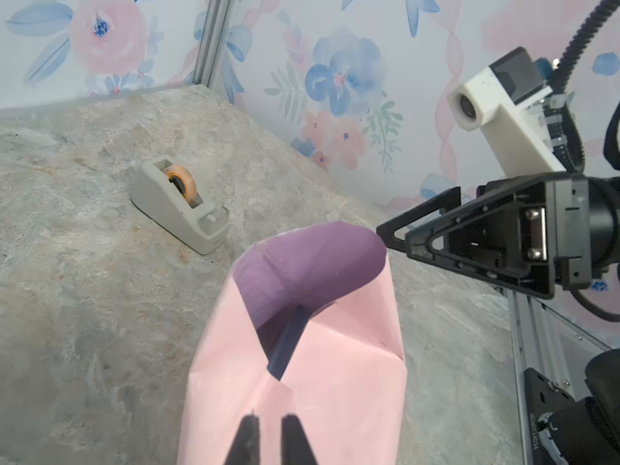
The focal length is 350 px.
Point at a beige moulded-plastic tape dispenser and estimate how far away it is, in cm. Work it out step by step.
Location: (164, 194)
Opposite edges: (138, 169), (224, 238)
Apparent size = sqrt((224 - 138)^2 + (238 - 169)^2) = 110 px
Physical size ≈ 12.2 cm
Distance = focal length * physical size / apparent size = 350 * 12.2 / 110 = 38.8 cm
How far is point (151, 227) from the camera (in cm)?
40.8
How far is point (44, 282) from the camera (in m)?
0.314
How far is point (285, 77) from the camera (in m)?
0.715
